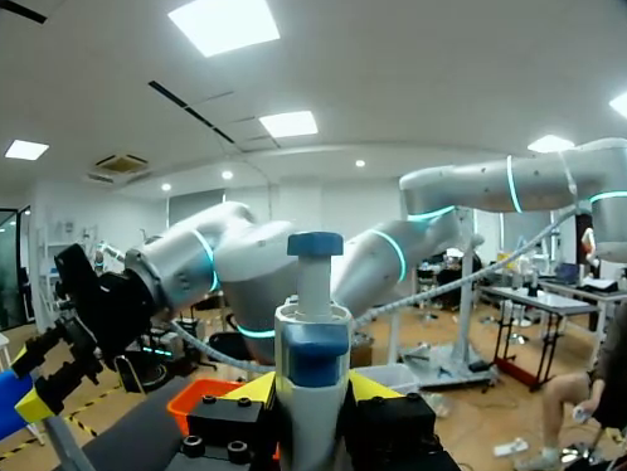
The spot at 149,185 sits 4.42 metres from the camera.
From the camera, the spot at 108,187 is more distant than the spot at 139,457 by 3.70 metres.
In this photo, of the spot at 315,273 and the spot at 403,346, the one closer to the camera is the spot at 315,273.
